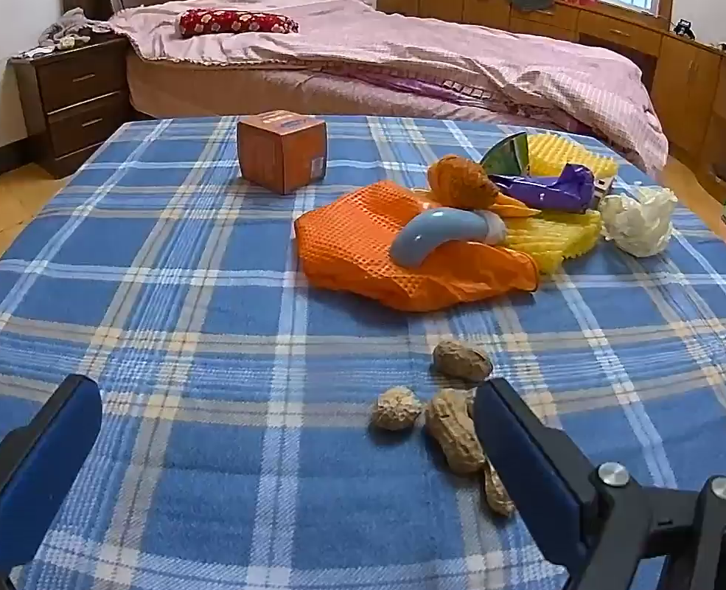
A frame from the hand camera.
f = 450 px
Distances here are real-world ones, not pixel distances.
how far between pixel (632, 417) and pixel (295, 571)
150mm
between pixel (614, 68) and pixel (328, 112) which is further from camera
pixel (614, 68)
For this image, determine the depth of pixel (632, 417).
171mm
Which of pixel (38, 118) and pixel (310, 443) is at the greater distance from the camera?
pixel (38, 118)
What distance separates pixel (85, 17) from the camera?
1462mm
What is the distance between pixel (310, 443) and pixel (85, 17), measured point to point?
2186mm
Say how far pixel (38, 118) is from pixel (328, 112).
1216mm
